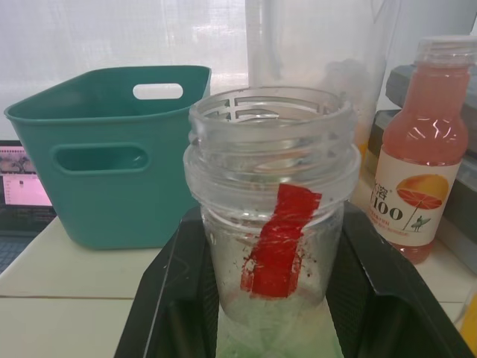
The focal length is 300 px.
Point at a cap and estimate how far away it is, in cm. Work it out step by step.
Position in the image: (440, 50)
Edges: (446, 36), (446, 65)
Size in pixels = 65 - 36 = 29 px
Physical size ~ 2.1 cm
Depth = focal length * physical size / size in pixels = 300 * 2.1 / 29 = 21.7 cm
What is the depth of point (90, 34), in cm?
64.3
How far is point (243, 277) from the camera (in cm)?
6.5
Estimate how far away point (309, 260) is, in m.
0.064
